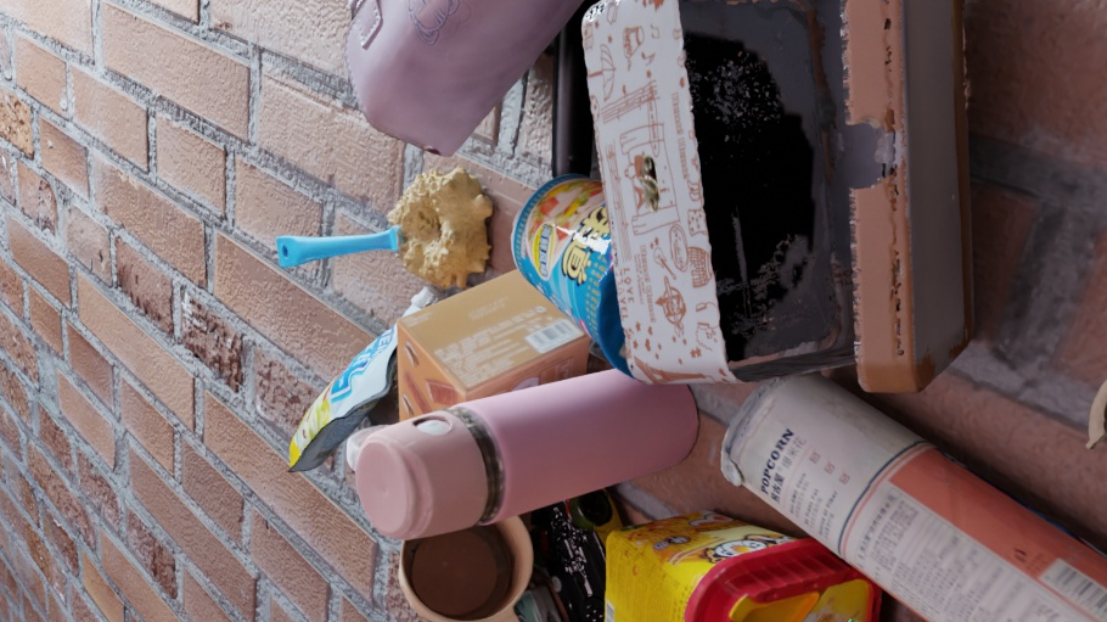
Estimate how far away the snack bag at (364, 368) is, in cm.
83.6
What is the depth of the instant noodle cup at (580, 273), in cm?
61.3
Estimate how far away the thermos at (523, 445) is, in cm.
61.7
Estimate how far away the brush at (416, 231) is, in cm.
82.3
